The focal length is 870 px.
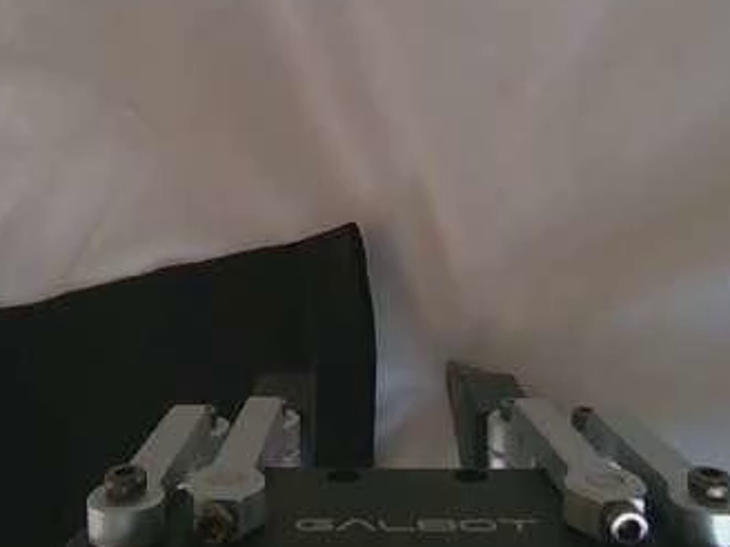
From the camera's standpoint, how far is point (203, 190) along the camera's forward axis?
0.891 ft

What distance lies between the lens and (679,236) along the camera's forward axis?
17.9cm

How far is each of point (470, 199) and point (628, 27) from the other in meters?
0.055

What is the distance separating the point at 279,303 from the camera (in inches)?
9.51

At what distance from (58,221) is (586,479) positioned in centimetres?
23.4

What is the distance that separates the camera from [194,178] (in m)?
0.275

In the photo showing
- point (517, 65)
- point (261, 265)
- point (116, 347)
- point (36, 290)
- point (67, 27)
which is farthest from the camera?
point (67, 27)

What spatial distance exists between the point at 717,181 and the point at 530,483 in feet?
0.263

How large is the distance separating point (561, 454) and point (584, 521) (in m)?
0.015

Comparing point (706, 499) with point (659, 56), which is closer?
point (706, 499)

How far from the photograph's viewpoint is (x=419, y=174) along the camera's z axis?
8.91 inches

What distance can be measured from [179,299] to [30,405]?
0.066 meters

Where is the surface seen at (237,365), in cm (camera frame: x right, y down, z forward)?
(-3.6, 2.5, 24.5)

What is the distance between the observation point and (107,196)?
0.296m

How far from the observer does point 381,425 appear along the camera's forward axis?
0.704 ft

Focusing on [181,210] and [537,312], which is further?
[181,210]

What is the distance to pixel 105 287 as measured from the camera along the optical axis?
28.1 cm

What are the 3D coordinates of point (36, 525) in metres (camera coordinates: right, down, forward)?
(-0.098, 0.075, 0.265)

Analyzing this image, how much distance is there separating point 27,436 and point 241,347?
8.4cm

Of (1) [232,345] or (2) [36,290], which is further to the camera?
(2) [36,290]

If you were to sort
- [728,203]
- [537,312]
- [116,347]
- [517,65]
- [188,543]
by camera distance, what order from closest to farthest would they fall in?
1. [188,543]
2. [728,203]
3. [537,312]
4. [517,65]
5. [116,347]

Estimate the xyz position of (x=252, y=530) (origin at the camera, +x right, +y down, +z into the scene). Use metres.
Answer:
(-0.016, 0.035, 0.123)

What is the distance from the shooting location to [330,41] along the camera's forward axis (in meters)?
0.257
